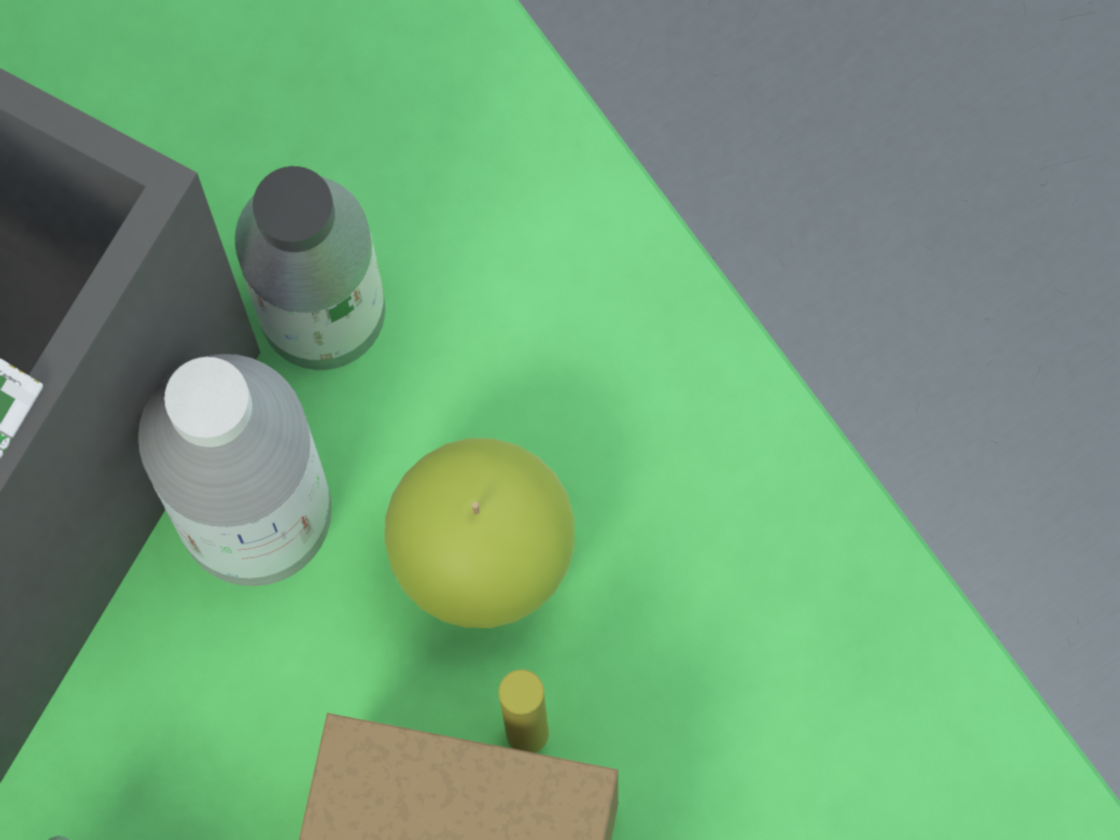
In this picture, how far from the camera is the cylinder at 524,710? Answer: about 130 cm
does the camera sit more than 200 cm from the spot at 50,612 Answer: no
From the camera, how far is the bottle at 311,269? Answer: about 133 cm
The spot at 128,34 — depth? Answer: about 147 cm
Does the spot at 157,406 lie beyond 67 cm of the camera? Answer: yes
